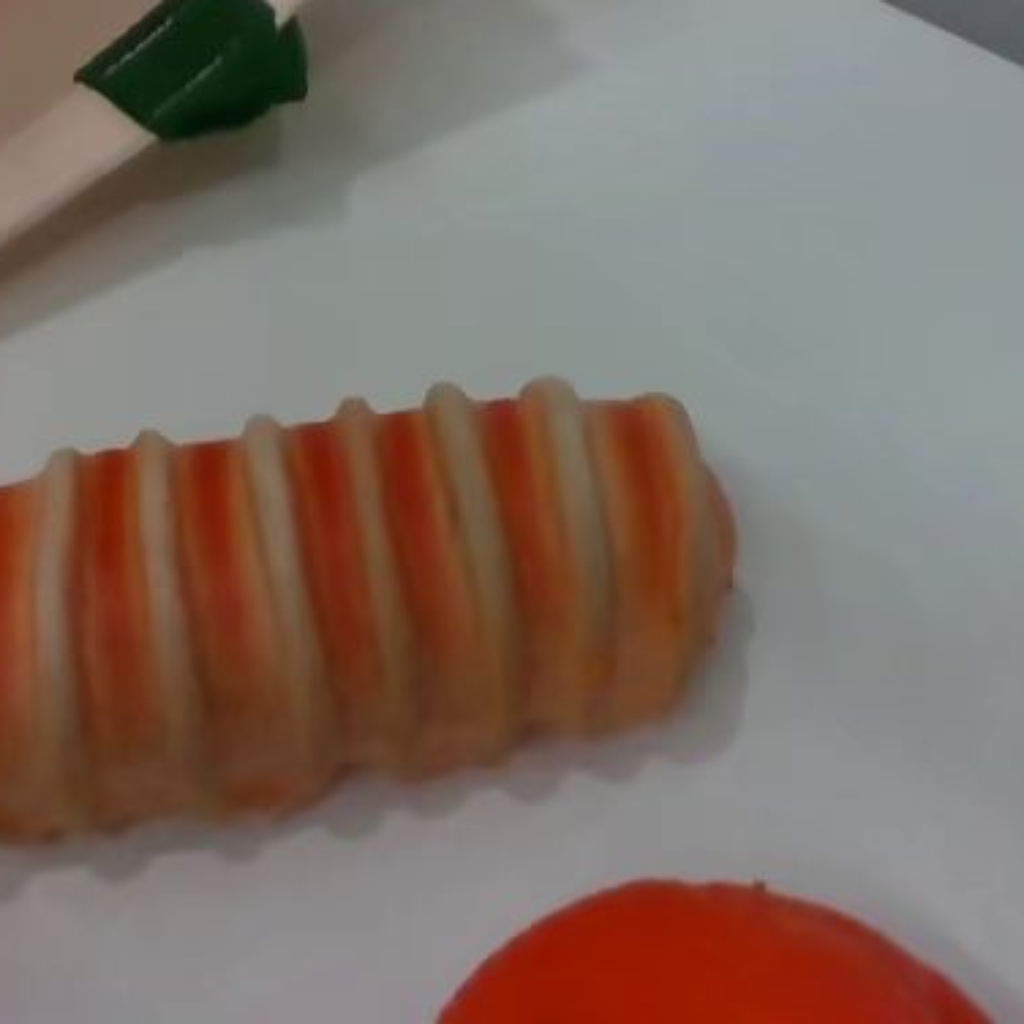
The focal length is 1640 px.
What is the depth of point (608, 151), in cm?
36.8
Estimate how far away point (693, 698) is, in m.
0.264
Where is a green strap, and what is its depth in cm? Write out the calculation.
Location: (208, 64)
Endpoints: (145, 123), (273, 13)
Size in pixels = sqrt((273 - 145)^2 + (123 - 13)^2) = 169 px
Real size: about 3.6 cm
Distance = focal length * real size / size in pixels = 1640 * 3.6 / 169 = 34.9 cm
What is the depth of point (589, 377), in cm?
31.8
